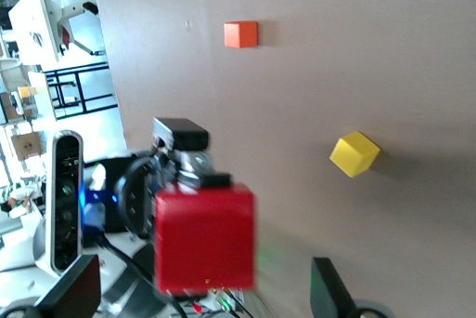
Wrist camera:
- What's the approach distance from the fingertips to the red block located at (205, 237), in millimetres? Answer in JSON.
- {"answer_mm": 8}
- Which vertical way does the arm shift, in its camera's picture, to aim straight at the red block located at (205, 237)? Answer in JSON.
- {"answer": "up"}
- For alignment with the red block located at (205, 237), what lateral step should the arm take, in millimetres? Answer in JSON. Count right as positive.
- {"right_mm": -2}
